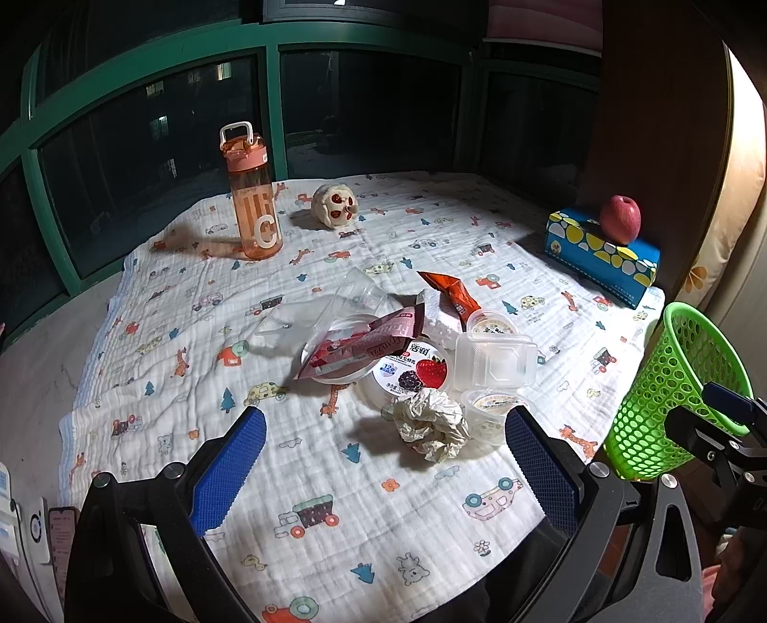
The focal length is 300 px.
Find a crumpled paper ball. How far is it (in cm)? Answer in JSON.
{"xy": [431, 423], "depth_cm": 22.1}
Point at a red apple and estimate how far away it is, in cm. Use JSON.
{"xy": [621, 218], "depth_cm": 34.1}
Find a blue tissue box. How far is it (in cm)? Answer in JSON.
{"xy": [601, 254], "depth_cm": 38.9}
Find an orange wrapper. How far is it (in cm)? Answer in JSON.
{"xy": [452, 294], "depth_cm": 31.5}
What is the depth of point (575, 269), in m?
0.46
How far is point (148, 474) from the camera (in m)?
0.20
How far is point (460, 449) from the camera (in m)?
0.24
